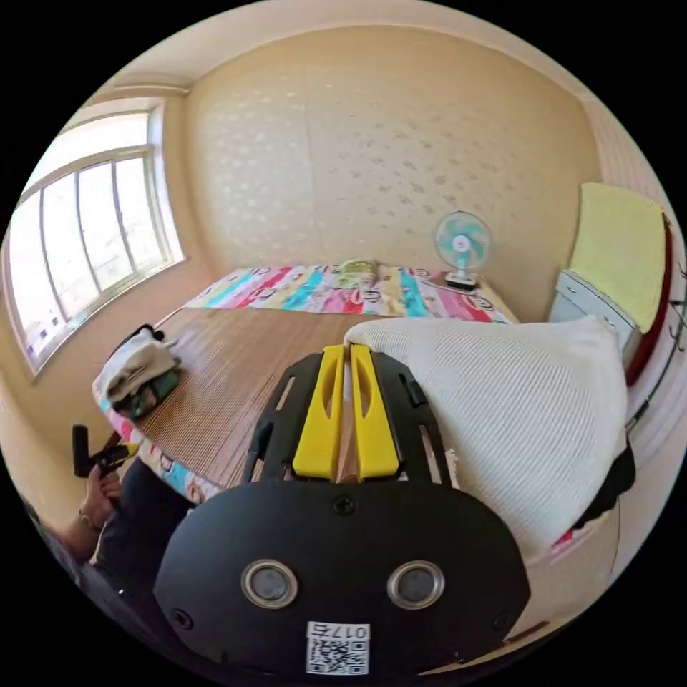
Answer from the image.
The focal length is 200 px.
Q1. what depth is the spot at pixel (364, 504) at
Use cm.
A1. 4.5 centimeters.

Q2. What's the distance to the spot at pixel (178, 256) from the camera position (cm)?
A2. 135.1 centimeters.

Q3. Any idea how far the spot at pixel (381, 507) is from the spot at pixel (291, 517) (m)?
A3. 0.024 meters.

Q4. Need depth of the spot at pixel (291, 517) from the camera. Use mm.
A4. 41 millimeters.

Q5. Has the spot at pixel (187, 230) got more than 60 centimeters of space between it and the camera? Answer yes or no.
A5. Yes.

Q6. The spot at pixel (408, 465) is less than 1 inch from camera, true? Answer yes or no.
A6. No.

